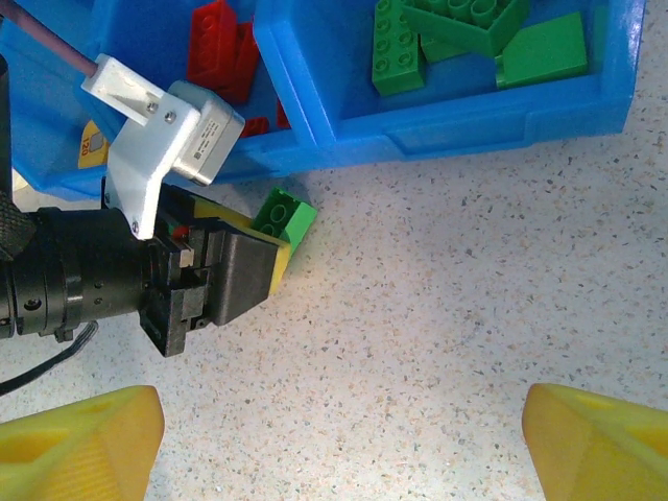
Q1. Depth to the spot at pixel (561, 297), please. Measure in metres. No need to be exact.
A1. 0.21

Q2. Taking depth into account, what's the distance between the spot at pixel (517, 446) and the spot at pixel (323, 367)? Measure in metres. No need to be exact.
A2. 0.12

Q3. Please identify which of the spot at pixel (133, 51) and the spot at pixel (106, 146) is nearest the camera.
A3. spot at pixel (133, 51)

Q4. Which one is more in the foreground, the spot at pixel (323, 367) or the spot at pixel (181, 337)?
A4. spot at pixel (181, 337)

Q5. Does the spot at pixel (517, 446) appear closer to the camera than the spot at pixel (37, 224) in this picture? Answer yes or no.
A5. no

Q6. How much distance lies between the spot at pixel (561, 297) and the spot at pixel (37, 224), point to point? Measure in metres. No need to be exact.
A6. 0.26

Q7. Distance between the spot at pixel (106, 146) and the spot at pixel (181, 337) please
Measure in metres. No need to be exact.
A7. 0.26

